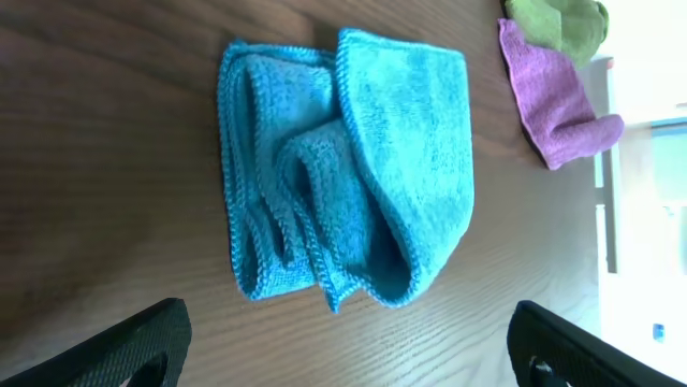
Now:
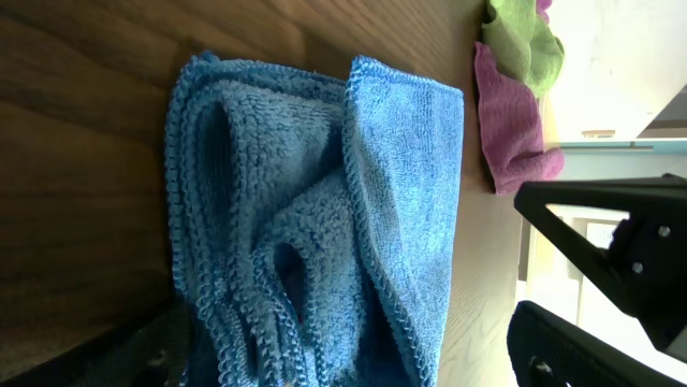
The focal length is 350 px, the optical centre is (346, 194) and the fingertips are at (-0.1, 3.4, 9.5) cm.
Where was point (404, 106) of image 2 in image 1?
[398, 67]
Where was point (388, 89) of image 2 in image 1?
[379, 53]
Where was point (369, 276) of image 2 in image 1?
[371, 193]
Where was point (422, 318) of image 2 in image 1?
[423, 228]
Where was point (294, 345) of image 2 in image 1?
[311, 236]
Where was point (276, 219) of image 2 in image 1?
[288, 142]
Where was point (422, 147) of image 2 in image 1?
[420, 99]
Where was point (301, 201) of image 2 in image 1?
[307, 132]
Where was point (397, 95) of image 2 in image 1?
[390, 58]
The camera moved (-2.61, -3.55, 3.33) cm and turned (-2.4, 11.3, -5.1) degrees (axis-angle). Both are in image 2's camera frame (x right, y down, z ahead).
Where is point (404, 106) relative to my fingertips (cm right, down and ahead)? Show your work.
In image 1: (398, 67)
Lens distortion: small
Corrected for the turn = (398, 67) rotated by (2.4, -11.3, 5.1) degrees = (341, 54)
Parallax in x = 341 - 404 = -63 px
Pixels from centre = 341 - 346 = -5 px
Depth = (focal length * move right - pixels from centre * move ahead) / parallax = (350 * (-2.61) - (-5) * 3.33) / (-63) = (-913.5 - (-16.65)) / (-63) = -896.85 / (-63) = 14.2 cm
Right of the camera = (x - centre x) * depth / focal length = (404 - 346) * 14.2 / 350 = 2.4 cm
Down from the camera = (y - centre y) * depth / focal length = (106 - 194) * 14.2 / 350 = -3.6 cm
Offset = (right, down, depth) - fingertips = (2.4, -3.6, 14.2) - (-0.1, 3.4, 9.5) = (2.5, -7.0, 4.7) cm
If I closed now, would that point be between the fingertips? no
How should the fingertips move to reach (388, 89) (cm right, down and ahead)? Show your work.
In image 1: (379, 53)
Lens distortion: small
Corrected for the turn = (379, 53) rotated by (2.4, -11.3, 5.1) degrees = (323, 37)
Parallax in x = 323 - 388 = -65 px
Pixels from centre = 323 - 346 = -23 px
Depth = (focal length * move right - pixels from centre * move ahead) / parallax = (350 * (-2.61) - (-23) * 3.33) / (-65) = (-913.5 - (-76.59)) / (-65) = -836.91 / (-65) = 12.9 cm
Right of the camera = (x - centre x) * depth / focal length = (388 - 346) * 12.9 / 350 = 1.5 cm
Down from the camera = (y - centre y) * depth / focal length = (89 - 194) * 12.9 / 350 = -3.9 cm
Offset = (right, down, depth) - fingertips = (1.5, -3.9, 12.9) - (-0.1, 3.4, 9.5) = (1.6, -7.3, 3.4) cm
If I closed now, would that point be between the fingertips? no
